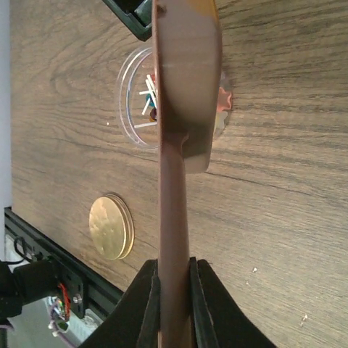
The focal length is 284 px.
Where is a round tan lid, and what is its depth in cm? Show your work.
Pixel: (110, 225)
Opposite edges: (108, 194), (114, 260)
Apparent span = √((114 − 108)² + (260 − 194)²) = 66 px
Actual span ≈ 8.4 cm
Distance = focal length × actual span / apparent span = 284 × 8.4 / 66 = 36.1 cm
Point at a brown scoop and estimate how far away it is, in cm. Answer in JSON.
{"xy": [187, 73], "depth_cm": 10.0}
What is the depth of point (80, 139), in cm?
41.9
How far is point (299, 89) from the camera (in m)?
0.203
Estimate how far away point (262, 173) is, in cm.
22.6
